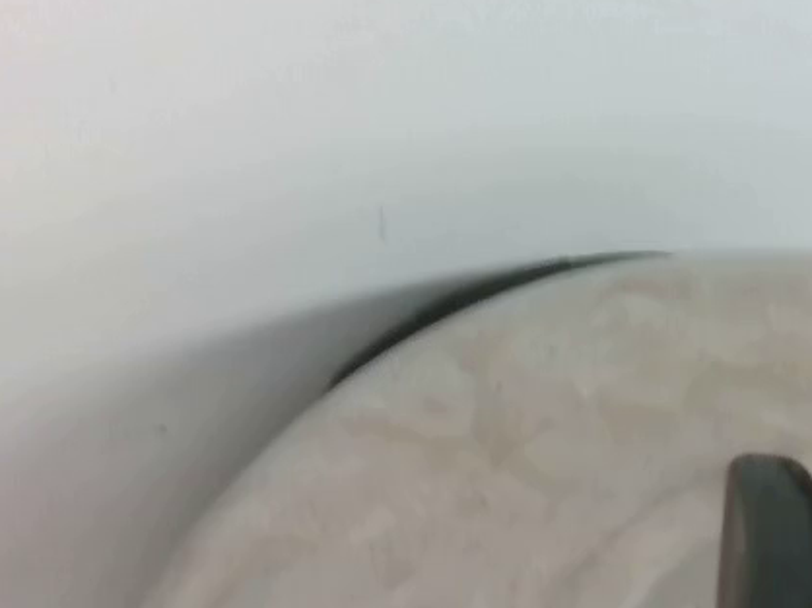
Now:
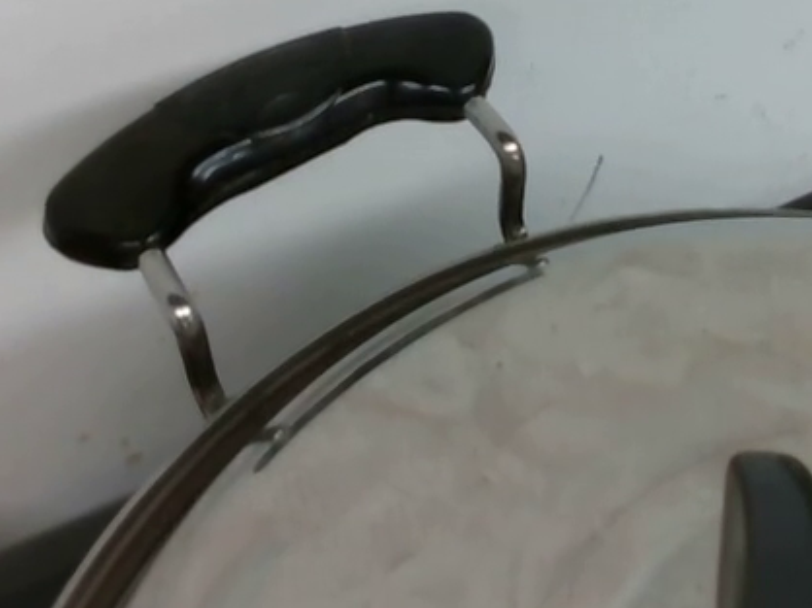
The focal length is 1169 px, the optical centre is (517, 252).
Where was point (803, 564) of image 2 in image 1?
on the gripper
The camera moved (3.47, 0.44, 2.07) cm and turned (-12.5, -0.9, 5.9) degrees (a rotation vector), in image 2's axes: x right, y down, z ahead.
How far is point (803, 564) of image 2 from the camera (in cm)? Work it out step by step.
Match in image 1: it moves with the camera, so can't triangulate
Depth: about 8.8 cm
